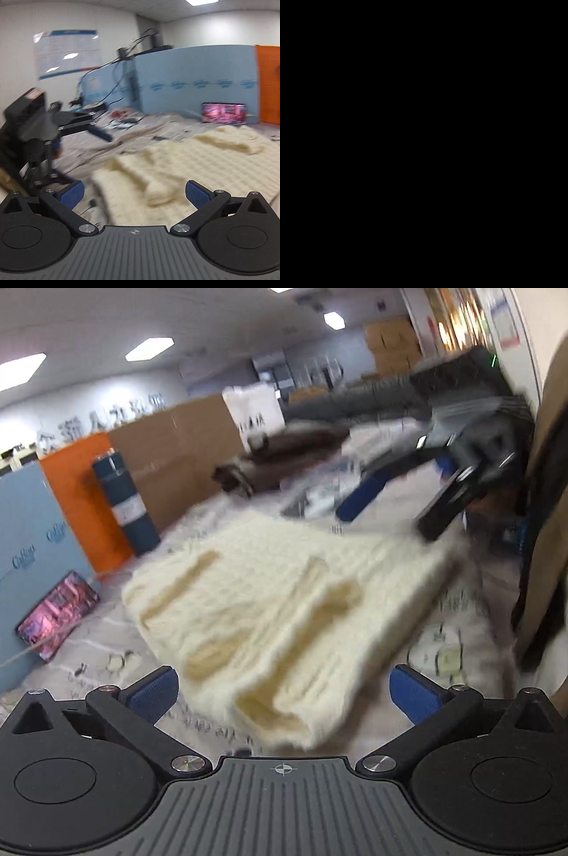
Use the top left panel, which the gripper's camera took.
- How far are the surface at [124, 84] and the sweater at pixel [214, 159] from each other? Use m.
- Around 0.568 m, point to point.
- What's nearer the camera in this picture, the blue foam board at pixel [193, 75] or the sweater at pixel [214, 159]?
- The sweater is nearer the lens.
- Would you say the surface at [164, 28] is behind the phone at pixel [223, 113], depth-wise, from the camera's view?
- Yes
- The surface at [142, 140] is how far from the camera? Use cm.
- 43.2 cm.
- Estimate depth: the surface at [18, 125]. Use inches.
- 8.1 in, roughly.
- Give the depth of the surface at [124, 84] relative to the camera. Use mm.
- That's 710 mm.
